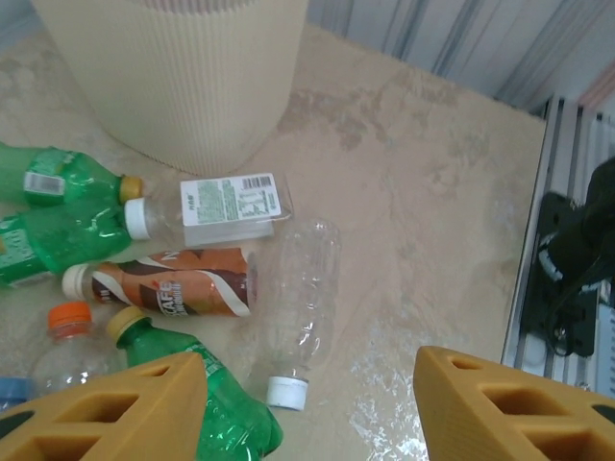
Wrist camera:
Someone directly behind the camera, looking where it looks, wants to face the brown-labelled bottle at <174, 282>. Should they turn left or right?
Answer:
left
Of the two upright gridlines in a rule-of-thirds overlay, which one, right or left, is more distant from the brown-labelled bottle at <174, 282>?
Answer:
right
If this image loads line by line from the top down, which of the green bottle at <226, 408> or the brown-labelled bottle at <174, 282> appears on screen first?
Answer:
the brown-labelled bottle
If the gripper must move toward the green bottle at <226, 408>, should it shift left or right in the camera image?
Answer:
left
